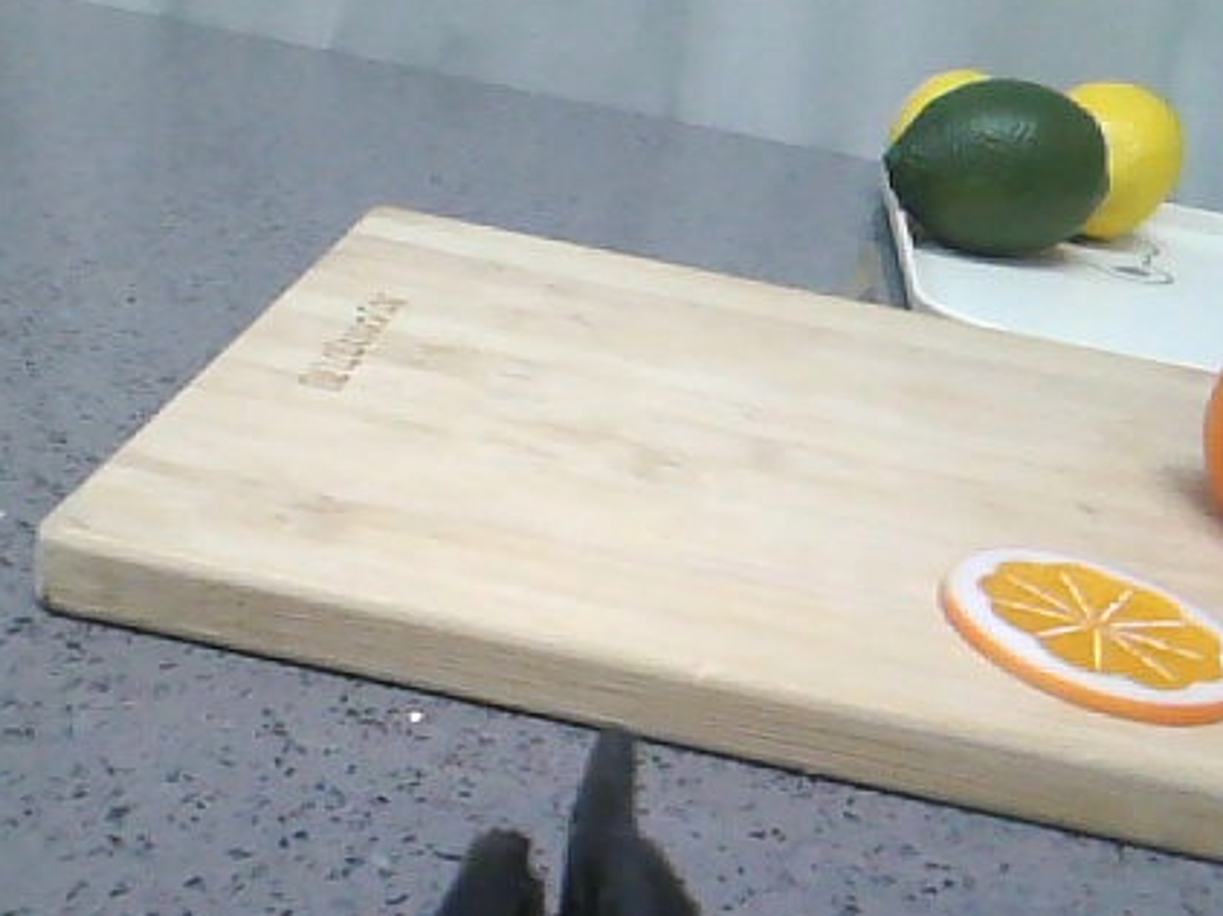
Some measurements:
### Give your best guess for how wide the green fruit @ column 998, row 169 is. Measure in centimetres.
7.8cm

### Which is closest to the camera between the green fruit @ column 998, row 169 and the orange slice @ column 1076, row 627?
The orange slice

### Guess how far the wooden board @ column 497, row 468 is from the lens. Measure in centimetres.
30.2cm

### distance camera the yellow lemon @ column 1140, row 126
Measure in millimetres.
610mm

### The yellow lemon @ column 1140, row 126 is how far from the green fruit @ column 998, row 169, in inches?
4.1in

